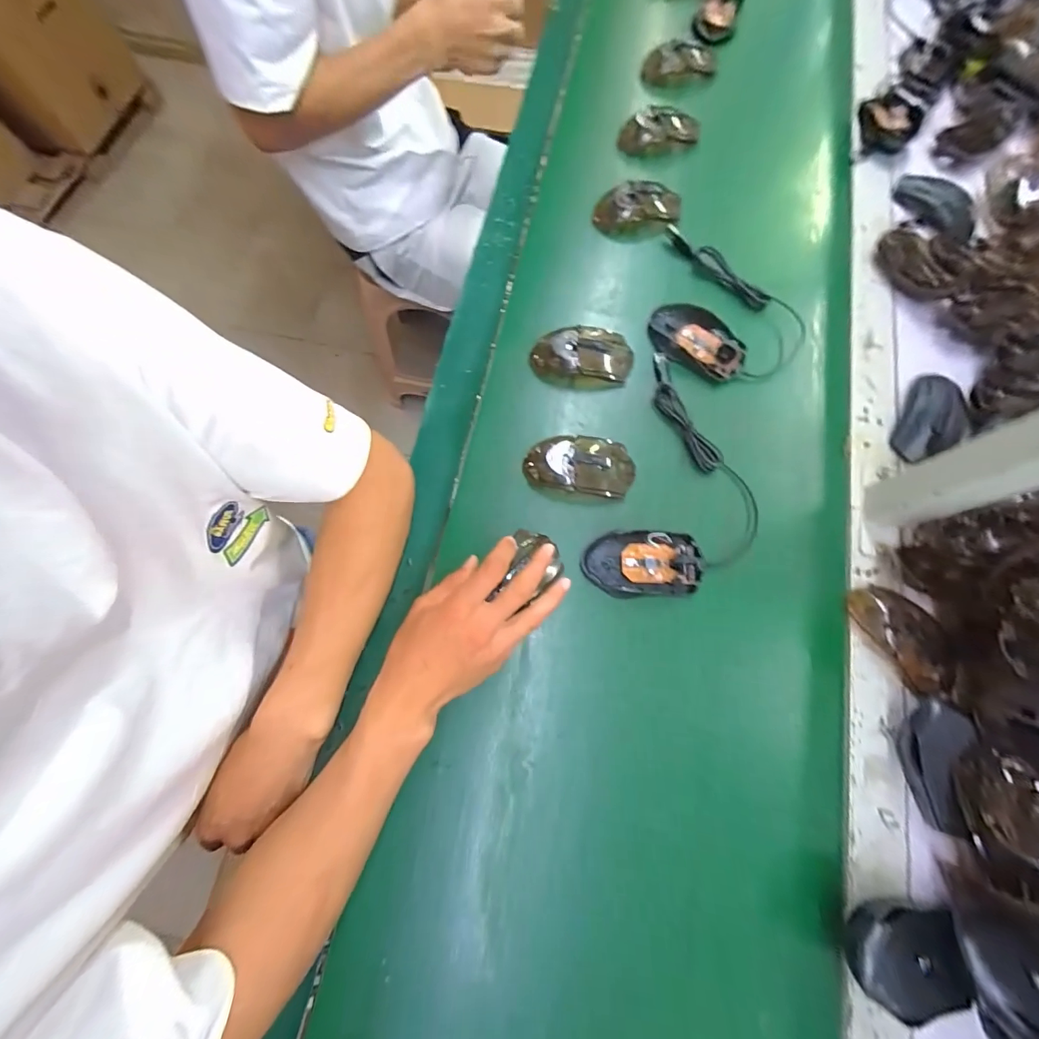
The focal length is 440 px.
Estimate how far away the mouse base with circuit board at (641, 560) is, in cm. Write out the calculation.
Opposite edges: (580, 566), (701, 561)
Real size ≈ 11.5 cm
Apparent size = sqrt((701 - 580)^2 + (566 - 561)^2) = 121 px
Distance from the camera = focal length * real size / apparent size = 440 * 11.5 / 121 = 41.8 cm
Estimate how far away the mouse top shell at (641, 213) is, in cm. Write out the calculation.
Opposite edges: (592, 211), (680, 211)
Real size ≈ 10.7 cm
Apparent size = 680 - 592 = 88 px
Distance from the camera = focal length * real size / apparent size = 440 * 10.7 / 88 = 53.5 cm
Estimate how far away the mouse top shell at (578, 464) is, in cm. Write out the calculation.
Opposite edges: (522, 460), (635, 474)
Real size ≈ 11.3 cm
Apparent size = sqrt((635 - 522)^2 + (474 - 460)^2) = 114 px
Distance from the camera = focal length * real size / apparent size = 440 * 11.3 / 114 = 43.6 cm
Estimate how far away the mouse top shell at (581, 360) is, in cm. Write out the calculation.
Opposite edges: (528, 356), (633, 356)
Real size ≈ 11.3 cm
Apparent size = 633 - 528 = 105 px
Distance from the camera = focal length * real size / apparent size = 440 * 11.3 / 105 = 47.4 cm
